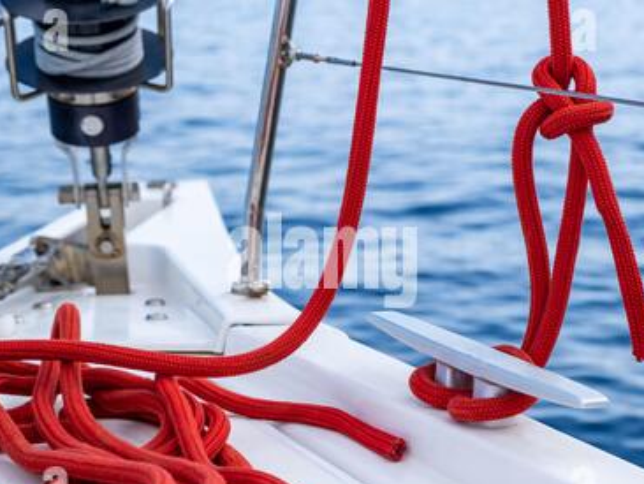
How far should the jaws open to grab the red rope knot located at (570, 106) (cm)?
Maybe 7 centimetres.
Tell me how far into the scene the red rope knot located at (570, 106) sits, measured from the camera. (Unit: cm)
Roughly 194 centimetres.
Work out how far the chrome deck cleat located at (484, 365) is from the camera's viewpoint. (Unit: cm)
The depth is 196 centimetres.
